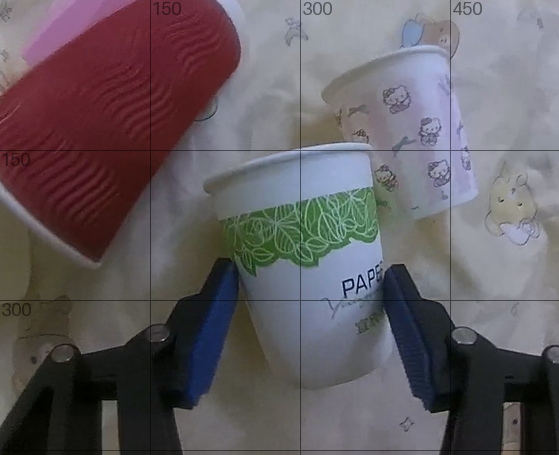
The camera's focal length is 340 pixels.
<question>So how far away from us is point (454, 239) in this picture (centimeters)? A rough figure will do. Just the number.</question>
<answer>17</answer>
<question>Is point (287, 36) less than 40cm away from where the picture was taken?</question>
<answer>yes</answer>
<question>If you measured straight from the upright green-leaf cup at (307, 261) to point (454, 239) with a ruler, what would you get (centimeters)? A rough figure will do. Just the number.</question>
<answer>11</answer>
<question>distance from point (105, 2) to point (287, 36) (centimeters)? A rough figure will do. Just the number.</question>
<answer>11</answer>
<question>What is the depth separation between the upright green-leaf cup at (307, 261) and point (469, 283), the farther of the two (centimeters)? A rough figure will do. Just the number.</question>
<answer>6</answer>
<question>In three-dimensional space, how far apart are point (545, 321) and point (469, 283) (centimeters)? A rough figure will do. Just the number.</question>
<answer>8</answer>
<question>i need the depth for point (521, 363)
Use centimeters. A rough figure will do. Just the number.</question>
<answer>6</answer>
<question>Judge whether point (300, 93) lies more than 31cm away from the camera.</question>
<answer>no</answer>
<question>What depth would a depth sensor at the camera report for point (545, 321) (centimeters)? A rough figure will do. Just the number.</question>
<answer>17</answer>
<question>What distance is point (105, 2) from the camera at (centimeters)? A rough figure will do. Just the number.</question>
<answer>12</answer>
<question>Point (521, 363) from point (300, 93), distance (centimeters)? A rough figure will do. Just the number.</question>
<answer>16</answer>
